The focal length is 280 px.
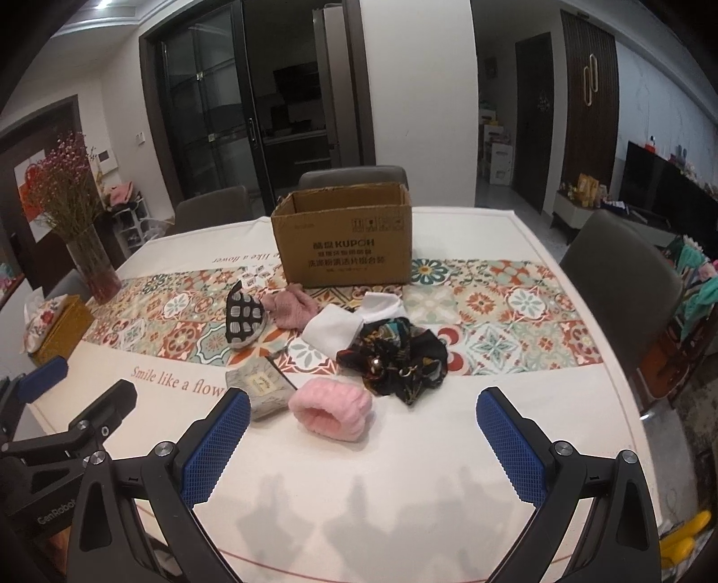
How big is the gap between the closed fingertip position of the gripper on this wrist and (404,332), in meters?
0.209

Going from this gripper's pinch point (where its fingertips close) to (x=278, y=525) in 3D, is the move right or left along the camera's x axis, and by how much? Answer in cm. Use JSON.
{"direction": "left", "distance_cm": 9.2}

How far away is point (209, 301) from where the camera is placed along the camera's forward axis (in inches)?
20.64

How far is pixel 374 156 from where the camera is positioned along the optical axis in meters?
1.400

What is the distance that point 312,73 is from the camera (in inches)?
98.98

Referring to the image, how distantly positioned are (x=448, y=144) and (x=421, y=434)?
4.971ft

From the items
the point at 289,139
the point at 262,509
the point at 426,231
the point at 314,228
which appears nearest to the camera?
the point at 262,509

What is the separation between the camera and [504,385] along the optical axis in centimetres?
32.3

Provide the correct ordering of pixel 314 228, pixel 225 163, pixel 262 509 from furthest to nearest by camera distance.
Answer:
pixel 225 163 → pixel 314 228 → pixel 262 509

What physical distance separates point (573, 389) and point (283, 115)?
13.738 ft

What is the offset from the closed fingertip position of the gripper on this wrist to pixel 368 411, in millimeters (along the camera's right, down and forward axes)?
(5, 79, 166)

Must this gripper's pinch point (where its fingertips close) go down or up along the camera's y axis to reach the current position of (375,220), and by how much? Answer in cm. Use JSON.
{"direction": "up", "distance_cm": 17.4}

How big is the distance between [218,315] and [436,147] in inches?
55.69

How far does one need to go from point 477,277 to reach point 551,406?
28.6 cm

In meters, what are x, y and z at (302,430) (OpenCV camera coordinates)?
(-0.074, 0.148, 0.307)

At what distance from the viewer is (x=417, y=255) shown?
0.571 meters

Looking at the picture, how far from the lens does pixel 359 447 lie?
28.6 cm

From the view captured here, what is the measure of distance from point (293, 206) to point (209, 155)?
1604 mm

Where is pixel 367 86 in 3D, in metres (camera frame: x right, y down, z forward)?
(0.020, -1.179, 1.118)

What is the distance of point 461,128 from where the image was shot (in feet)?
3.982

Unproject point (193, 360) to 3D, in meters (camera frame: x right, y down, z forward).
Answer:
(-0.289, 0.087, 0.402)

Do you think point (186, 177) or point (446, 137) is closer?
point (446, 137)

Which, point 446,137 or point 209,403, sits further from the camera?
point 446,137

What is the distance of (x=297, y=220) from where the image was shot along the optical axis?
41.9 cm

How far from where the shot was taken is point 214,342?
0.430 meters

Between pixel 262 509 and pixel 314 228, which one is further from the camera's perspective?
pixel 314 228

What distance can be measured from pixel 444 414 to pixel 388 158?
1466 millimetres
